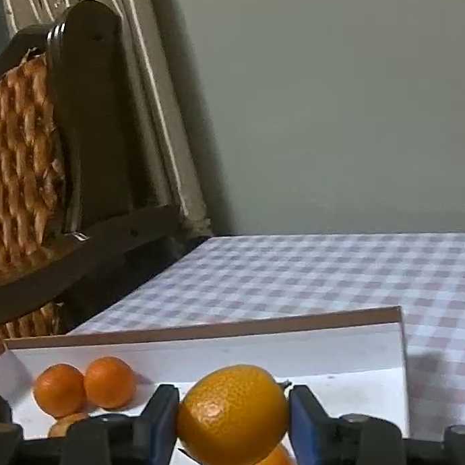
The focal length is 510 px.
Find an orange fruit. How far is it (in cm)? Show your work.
Pixel: (232, 417)
Endpoints: (190, 453), (276, 382)
Size in the image = √((276 − 190)² + (453 − 382)²) = 112 px
Physical size ≈ 3.0 cm
Depth = focal length × physical size ÷ size in the image = 510 × 3.0 ÷ 112 = 13.7 cm
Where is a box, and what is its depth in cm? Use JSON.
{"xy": [348, 356], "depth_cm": 29.4}
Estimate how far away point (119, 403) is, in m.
0.34
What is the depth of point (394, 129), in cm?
54.8
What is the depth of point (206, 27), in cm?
64.8
